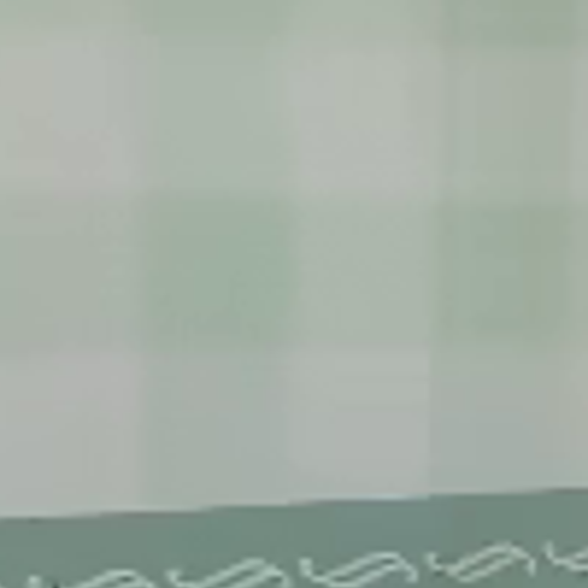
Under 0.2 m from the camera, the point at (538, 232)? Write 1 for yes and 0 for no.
0
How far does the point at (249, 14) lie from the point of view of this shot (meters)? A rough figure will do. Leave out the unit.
0.36
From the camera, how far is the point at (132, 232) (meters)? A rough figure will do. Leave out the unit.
0.35
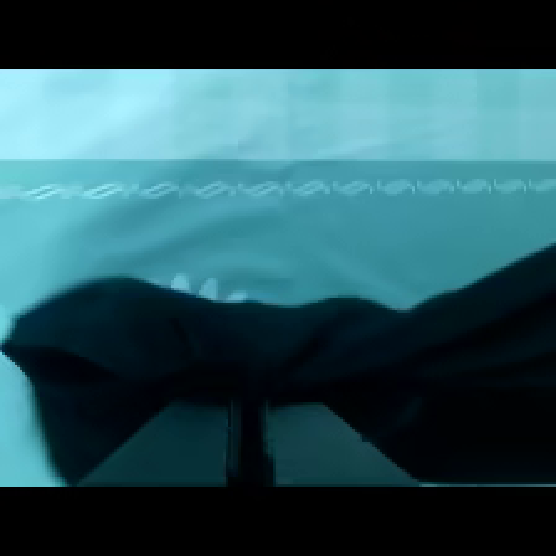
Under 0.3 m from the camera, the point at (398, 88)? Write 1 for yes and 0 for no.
0
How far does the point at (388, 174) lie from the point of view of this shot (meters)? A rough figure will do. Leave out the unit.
0.43
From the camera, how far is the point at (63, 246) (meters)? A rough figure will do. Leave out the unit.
0.36
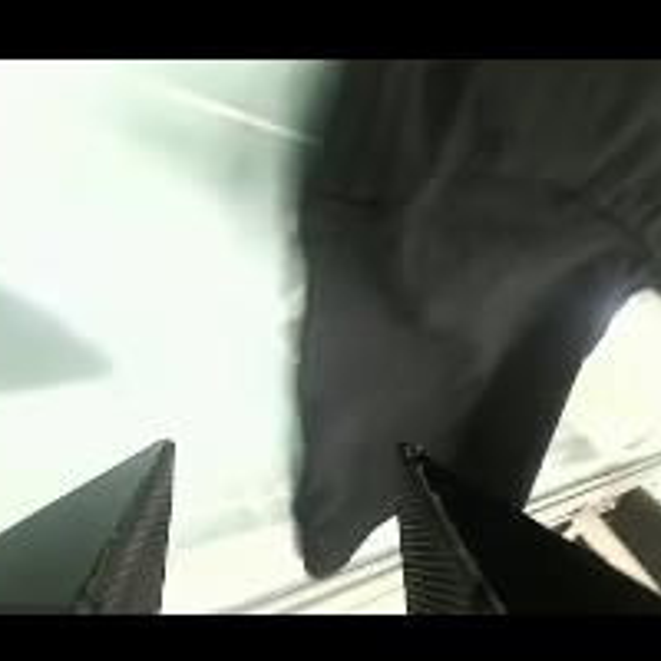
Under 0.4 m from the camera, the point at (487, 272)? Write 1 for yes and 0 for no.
1
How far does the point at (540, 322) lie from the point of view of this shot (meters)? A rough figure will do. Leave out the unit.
0.30
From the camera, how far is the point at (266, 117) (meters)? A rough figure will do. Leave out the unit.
0.15
